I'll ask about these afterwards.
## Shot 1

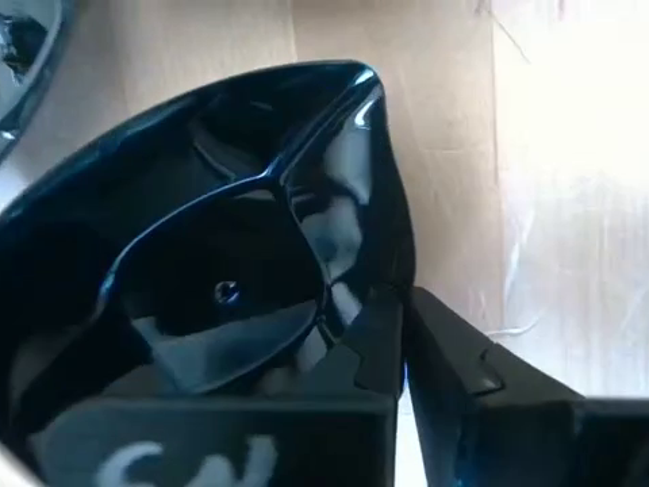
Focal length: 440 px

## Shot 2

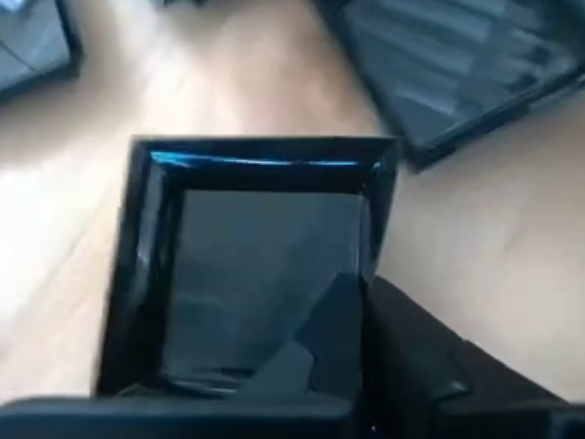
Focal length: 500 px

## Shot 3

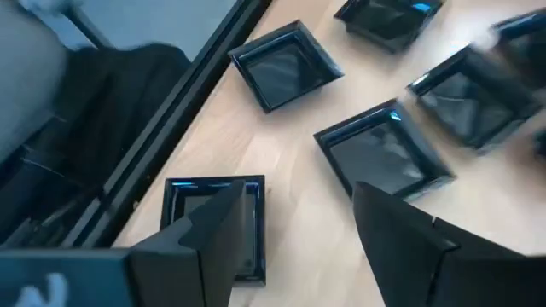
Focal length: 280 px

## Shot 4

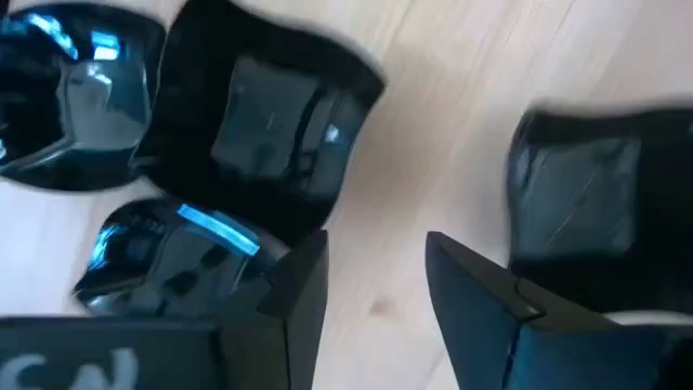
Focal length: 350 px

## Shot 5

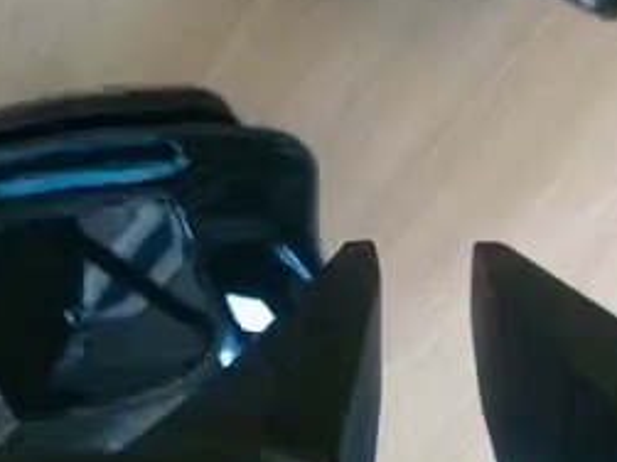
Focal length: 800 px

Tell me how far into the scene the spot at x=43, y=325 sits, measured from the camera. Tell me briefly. The depth is 163 mm.
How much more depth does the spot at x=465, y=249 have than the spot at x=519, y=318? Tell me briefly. The spot at x=465, y=249 is 144 mm farther back.
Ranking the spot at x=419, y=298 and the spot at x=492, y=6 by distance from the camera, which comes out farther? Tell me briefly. The spot at x=419, y=298, I'd say.
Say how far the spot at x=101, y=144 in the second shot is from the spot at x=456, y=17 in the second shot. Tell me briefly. It's about 96 mm.
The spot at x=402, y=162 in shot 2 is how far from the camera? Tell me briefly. Its depth is about 119 mm.
